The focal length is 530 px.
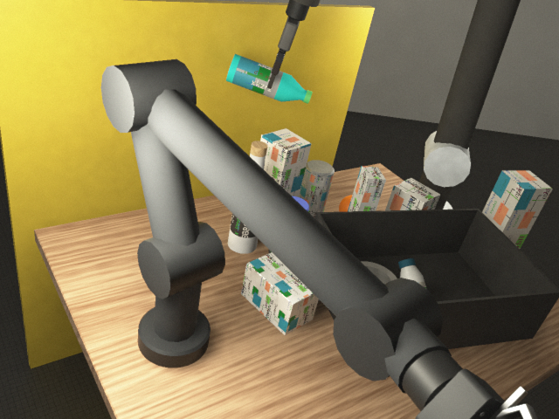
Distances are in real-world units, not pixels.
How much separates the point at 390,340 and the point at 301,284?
1.218ft

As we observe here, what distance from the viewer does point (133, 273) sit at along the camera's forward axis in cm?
95.4

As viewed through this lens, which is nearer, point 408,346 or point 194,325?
point 408,346

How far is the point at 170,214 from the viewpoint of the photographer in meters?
0.700

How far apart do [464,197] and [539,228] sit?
1.265ft

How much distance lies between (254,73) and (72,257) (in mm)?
562

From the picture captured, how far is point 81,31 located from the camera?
104.1 cm

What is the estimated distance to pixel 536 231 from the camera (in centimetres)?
259.0

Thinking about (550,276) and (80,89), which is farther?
(550,276)

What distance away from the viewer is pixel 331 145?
1.642m

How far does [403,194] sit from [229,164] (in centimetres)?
58.8

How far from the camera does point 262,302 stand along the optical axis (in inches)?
36.09

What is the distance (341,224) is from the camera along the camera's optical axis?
104.0 cm

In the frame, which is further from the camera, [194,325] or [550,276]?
[550,276]

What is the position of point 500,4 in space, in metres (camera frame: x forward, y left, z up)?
(1.000, -0.419, 0.389)

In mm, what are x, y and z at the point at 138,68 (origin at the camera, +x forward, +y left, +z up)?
(652, 175, 175)

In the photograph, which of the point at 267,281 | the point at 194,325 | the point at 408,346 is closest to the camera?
the point at 408,346

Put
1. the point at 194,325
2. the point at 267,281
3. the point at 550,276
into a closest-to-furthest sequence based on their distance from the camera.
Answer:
the point at 194,325 → the point at 267,281 → the point at 550,276

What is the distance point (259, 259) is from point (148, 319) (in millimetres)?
217

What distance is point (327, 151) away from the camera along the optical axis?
164.6cm

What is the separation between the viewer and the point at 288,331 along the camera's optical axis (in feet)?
2.938

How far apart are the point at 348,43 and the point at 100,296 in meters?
0.954

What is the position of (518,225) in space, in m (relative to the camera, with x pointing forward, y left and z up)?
(1.083, -0.491, -0.033)
